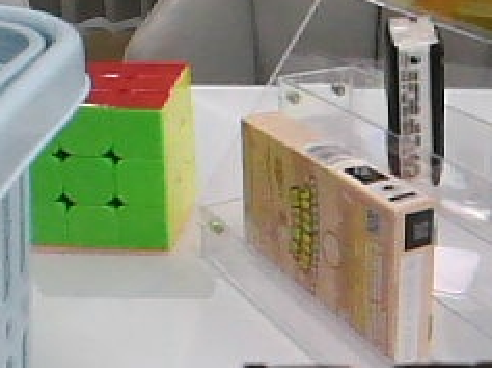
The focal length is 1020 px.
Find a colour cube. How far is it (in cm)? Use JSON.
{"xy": [115, 179], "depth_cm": 58.4}
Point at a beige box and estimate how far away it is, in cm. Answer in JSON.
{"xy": [349, 229], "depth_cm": 49.2}
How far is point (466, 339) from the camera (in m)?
0.518
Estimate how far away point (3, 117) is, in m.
0.270
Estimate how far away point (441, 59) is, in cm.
48.7
